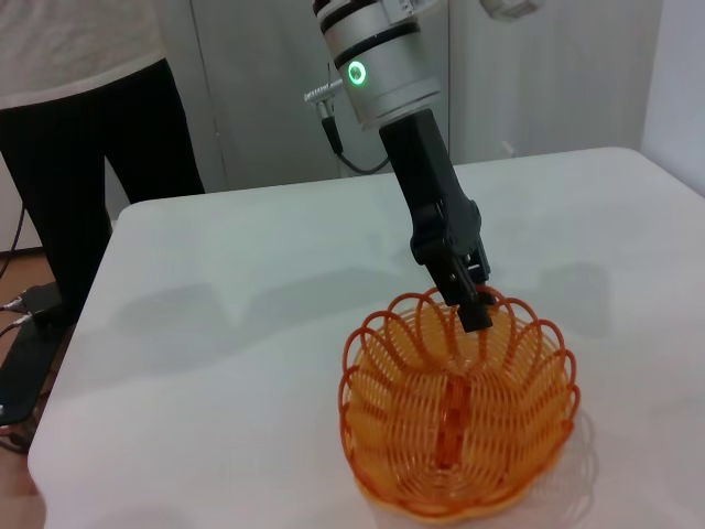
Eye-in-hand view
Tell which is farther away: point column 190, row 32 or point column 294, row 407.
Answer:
Point column 190, row 32.
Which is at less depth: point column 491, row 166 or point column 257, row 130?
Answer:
Point column 491, row 166.
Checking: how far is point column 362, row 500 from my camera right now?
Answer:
0.393 metres.
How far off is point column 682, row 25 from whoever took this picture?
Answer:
0.708 metres.
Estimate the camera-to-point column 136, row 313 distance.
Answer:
0.568 metres.
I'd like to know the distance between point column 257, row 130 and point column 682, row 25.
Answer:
1.184 metres.
